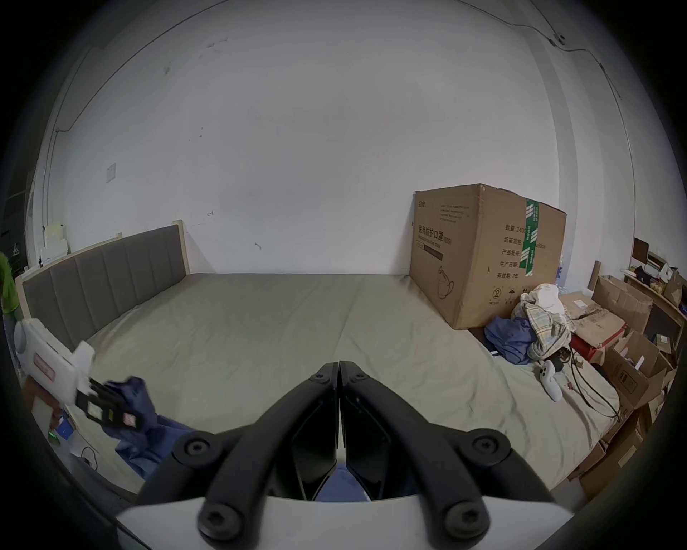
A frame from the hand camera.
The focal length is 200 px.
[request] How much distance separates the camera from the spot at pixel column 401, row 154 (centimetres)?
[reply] around 99.6 centimetres
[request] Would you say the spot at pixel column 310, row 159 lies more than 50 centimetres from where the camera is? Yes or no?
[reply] yes
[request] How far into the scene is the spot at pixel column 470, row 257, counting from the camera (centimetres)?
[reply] around 57.0 centimetres
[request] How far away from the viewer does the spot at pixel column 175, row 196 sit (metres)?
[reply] around 1.031 metres
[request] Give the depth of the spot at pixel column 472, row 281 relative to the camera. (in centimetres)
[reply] around 58.4 centimetres
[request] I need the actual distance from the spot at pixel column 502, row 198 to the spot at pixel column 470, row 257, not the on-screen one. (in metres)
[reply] around 0.226 metres
